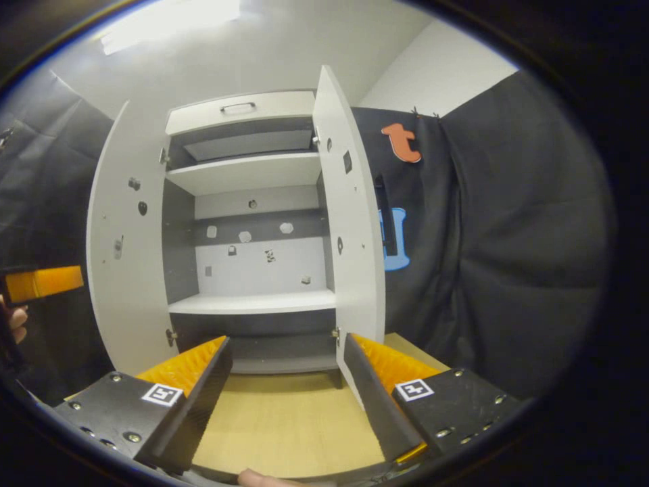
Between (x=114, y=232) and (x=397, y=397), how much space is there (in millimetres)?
514

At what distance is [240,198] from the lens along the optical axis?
76.0 cm

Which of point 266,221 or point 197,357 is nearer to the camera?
point 197,357

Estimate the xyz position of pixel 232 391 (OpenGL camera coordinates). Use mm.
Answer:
(-254, -517, -473)

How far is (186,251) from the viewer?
0.635m

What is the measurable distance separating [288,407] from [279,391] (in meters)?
0.087

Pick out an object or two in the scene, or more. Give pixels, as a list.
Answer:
- shelves (249, 303)

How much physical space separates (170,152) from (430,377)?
2.536ft

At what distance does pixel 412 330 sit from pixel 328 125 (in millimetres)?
1018

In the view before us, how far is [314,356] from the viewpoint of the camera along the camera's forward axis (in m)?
0.580

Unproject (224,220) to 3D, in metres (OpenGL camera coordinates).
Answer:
(-0.373, 0.102, -0.746)

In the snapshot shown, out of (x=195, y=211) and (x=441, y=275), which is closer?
(x=195, y=211)

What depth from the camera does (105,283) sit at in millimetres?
245

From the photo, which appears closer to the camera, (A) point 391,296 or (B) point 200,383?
(B) point 200,383

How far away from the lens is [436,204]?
0.918 m

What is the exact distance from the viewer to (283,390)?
508 millimetres

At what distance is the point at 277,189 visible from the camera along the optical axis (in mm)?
781

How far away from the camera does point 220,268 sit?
2.398ft
